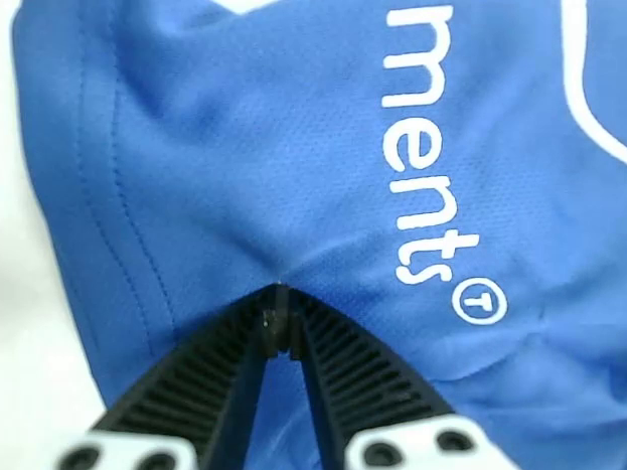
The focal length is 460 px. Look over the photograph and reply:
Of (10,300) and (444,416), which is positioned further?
(10,300)

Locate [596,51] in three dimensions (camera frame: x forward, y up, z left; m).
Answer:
(0.116, 0.046, -0.071)

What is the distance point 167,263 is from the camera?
0.118 m

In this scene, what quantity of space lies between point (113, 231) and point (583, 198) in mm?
126

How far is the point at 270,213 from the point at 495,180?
61mm

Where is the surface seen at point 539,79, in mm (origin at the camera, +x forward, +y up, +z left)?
(120, 40, -59)

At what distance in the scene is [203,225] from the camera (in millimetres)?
115

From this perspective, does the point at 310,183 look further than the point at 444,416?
Yes

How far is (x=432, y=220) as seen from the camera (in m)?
0.126

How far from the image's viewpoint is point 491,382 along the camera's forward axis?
14.8 centimetres

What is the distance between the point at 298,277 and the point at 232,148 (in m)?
0.039

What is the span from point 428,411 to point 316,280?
51 mm

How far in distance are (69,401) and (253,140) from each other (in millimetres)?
96

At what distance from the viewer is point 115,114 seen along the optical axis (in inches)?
4.08

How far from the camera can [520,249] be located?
13.2cm

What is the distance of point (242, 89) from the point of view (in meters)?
0.105

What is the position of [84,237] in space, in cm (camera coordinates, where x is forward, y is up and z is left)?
(11.4, -0.1, 5.8)

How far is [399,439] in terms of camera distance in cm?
7.5

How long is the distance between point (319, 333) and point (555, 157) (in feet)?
0.265

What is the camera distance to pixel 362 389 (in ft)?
0.287
